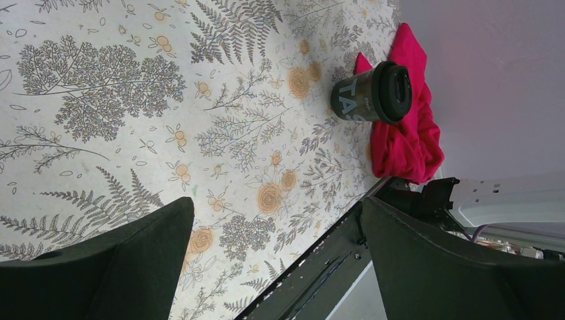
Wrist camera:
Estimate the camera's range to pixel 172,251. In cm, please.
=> 11.9 cm
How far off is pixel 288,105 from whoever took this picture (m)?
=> 0.409 m
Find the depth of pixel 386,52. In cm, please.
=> 59.0 cm
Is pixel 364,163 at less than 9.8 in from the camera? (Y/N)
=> N
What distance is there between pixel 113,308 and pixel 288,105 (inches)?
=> 14.0 in
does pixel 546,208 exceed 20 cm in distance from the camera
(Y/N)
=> Y
